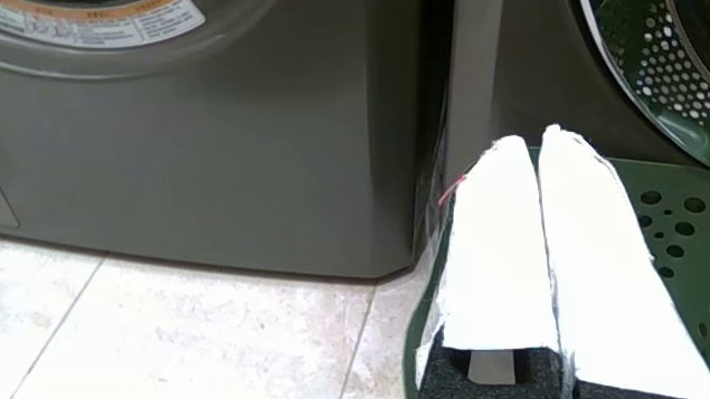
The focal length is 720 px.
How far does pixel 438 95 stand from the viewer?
27.79 inches

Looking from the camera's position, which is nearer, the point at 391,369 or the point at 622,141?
the point at 622,141

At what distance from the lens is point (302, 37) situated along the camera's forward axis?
2.108 feet

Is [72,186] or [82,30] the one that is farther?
[72,186]

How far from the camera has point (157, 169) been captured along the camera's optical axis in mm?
797

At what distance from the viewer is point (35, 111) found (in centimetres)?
77.2

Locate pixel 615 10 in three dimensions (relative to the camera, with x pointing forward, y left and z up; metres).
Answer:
(0.505, -0.191, 0.139)

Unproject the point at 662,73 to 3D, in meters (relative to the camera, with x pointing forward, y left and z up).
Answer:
(0.526, -0.236, 0.098)

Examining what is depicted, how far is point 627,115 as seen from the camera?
57.3 centimetres

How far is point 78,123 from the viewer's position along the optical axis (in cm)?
77.2

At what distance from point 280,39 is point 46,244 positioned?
1.569 ft

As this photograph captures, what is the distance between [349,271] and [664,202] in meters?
0.389

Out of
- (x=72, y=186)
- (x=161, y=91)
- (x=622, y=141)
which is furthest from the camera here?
(x=72, y=186)

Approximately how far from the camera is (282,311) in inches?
34.54

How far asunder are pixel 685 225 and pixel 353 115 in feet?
1.071

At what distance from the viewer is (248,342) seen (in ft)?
2.793

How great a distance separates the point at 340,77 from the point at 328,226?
0.207 metres

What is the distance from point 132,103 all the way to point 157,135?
4.3 centimetres

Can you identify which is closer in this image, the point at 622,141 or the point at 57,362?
the point at 622,141

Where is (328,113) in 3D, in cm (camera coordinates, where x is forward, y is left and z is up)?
(70.0, 2.3, 8.2)

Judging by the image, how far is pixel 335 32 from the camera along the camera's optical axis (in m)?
0.633

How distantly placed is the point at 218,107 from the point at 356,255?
0.781 feet

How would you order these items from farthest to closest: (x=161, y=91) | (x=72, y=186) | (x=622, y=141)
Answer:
(x=72, y=186)
(x=161, y=91)
(x=622, y=141)
